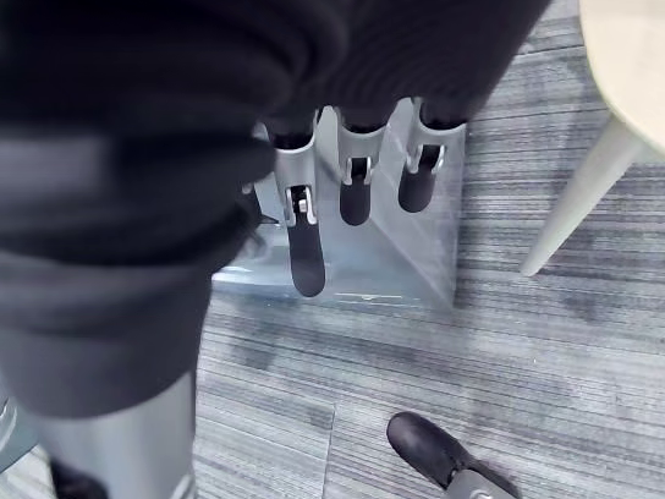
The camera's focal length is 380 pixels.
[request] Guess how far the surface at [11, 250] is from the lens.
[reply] 5.1 centimeters.
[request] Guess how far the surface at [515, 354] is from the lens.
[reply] 60.3 centimeters.
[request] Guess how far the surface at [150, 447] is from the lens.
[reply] 7.8 centimeters.
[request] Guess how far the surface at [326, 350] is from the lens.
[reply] 71.0 centimeters.
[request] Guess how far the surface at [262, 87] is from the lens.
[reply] 5.9 centimeters.
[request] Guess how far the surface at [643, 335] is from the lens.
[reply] 56.1 centimeters.
